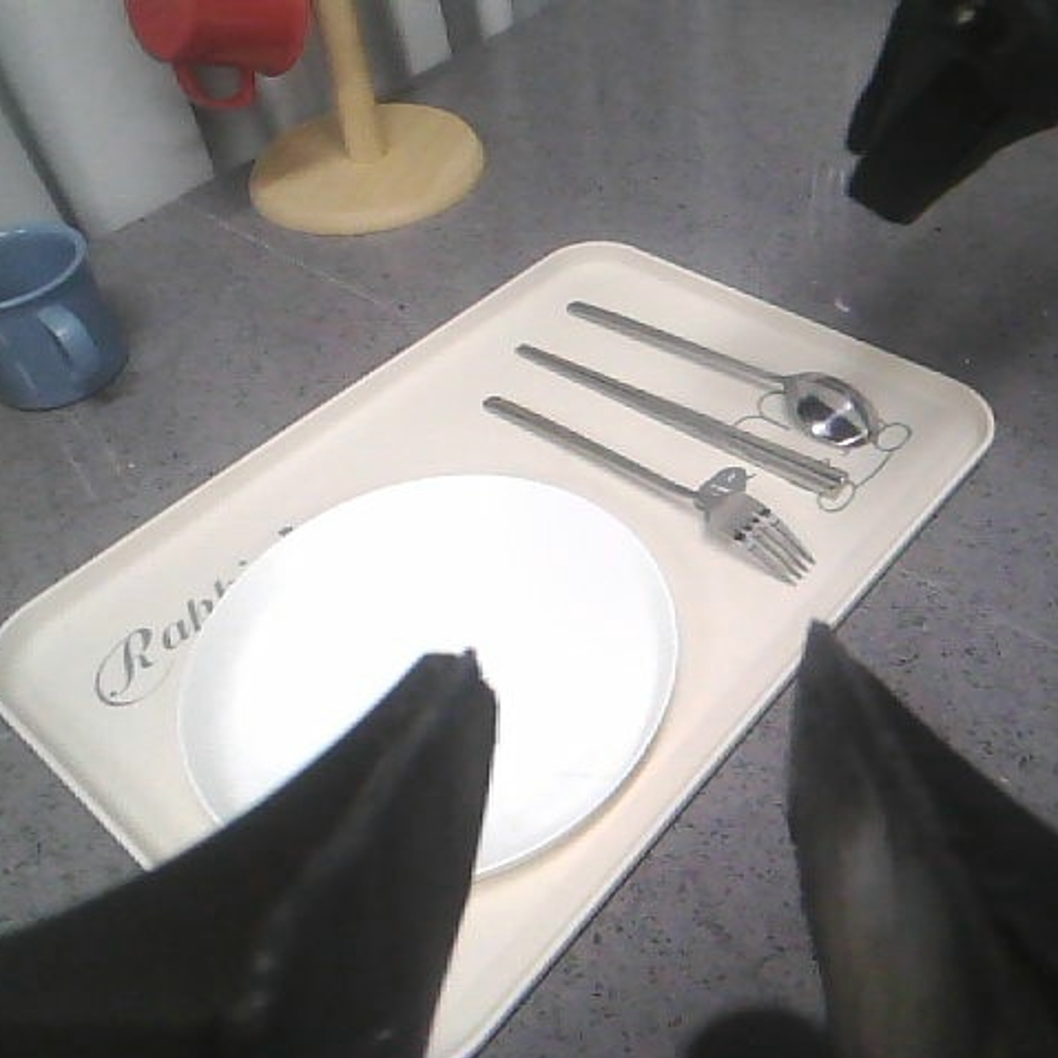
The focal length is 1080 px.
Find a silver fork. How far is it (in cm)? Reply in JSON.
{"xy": [740, 521], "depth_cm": 46.5}
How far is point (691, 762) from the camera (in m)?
0.387
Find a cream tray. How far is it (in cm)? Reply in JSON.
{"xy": [80, 669], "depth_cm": 43.2}
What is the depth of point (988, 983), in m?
0.072
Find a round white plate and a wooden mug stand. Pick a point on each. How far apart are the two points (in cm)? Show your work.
Round white plate: at (510, 569), depth ≈ 45.2 cm
Wooden mug stand: at (370, 167), depth ≈ 69.4 cm
Difference in the image plane ≈ 26.5 cm
Depth difference = 69.4 - 45.2 = 24.2 cm
Distance = sqrt(difference in the image plane^2 + depth difference^2) = sqrt(26.5^2 + 24.2^2) = 35.9 cm
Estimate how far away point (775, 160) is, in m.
0.690
